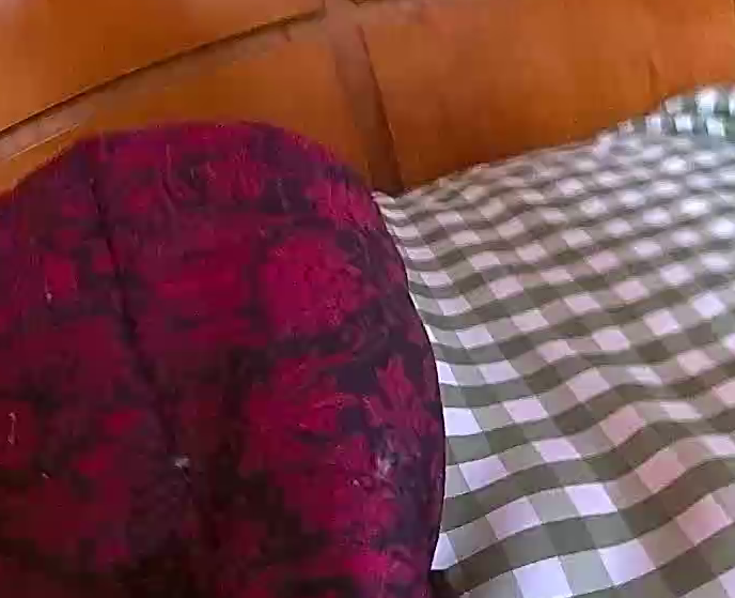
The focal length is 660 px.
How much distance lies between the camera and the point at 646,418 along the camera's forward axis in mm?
249

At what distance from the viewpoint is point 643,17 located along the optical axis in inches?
23.20

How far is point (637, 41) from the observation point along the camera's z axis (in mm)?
601

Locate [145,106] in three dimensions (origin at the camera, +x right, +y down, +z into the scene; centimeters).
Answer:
(-18.0, -16.9, 52.3)

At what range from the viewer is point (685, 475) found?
215 mm

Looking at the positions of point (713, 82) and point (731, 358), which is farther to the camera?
point (713, 82)

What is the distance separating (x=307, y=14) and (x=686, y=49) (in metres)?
0.396

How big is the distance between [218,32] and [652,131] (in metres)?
0.377

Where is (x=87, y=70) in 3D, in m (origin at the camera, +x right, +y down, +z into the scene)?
(-0.222, -0.199, 0.492)

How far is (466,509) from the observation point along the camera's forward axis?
22.2cm

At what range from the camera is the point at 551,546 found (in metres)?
0.198

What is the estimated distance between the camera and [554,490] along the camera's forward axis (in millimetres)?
224

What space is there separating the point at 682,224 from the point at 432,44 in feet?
0.917

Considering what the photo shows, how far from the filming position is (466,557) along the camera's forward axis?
0.658 feet

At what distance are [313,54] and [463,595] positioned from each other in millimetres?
472

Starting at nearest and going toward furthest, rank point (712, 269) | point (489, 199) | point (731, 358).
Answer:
1. point (731, 358)
2. point (712, 269)
3. point (489, 199)

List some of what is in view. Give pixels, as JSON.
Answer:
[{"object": "garment", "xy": [87, 401]}]

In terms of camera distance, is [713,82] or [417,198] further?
[713,82]
